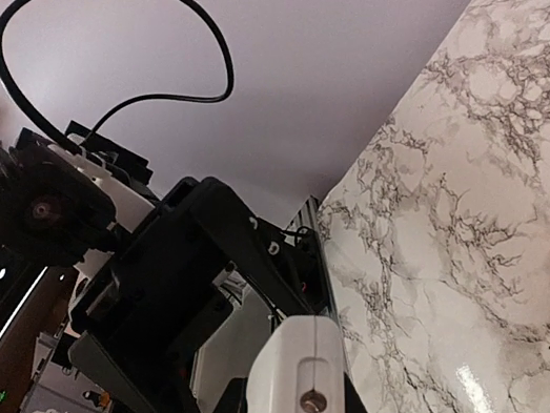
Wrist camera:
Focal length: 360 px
Farther one, pixel x=151, y=81 or pixel x=430, y=223?
[A] pixel x=430, y=223
[B] pixel x=151, y=81
B

Which is further into the scene, pixel x=131, y=373 or pixel x=396, y=363?
[A] pixel x=396, y=363
[B] pixel x=131, y=373
A

Range to pixel x=121, y=394?
[A] 5.0 inches
[B] 7.4 inches
A

